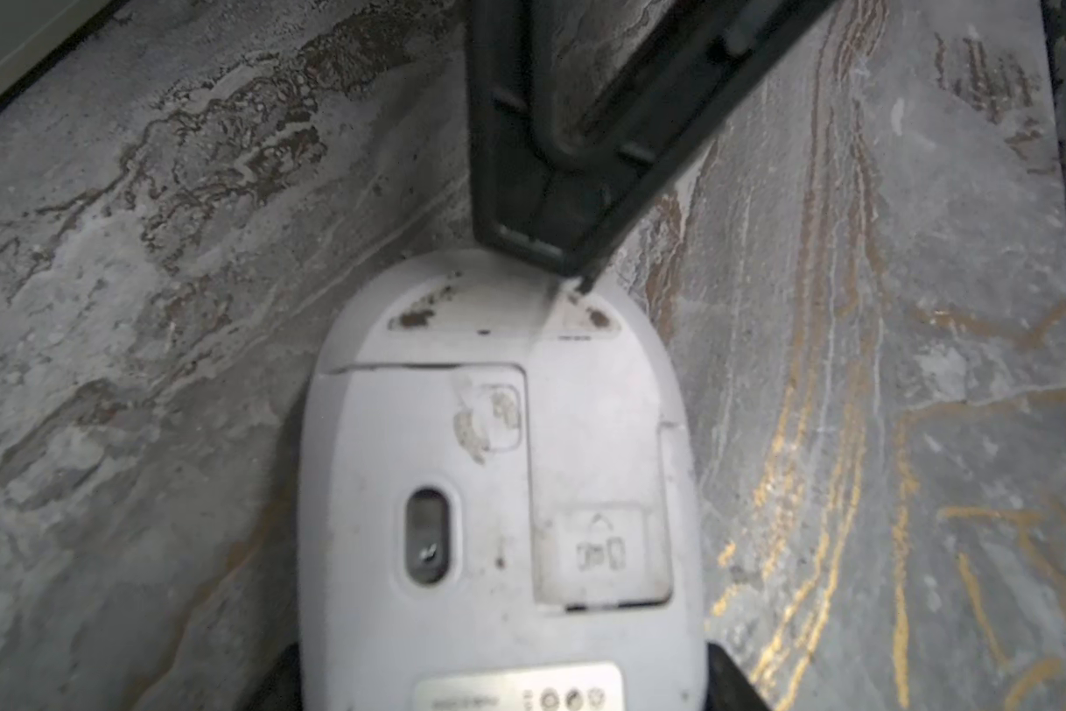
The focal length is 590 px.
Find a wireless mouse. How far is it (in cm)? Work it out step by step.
Location: (502, 585)
Opposite edges: (298, 580), (699, 573)
Span in pixels = √((699 − 298)² + (580 − 573)²) = 401 px
Actual span ≈ 5.3 cm
Distance from the camera = focal length × actual span / span in pixels = 590 × 5.3 / 401 = 7.8 cm
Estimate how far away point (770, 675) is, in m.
0.102
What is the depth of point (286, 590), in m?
0.105
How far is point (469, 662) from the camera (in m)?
0.074
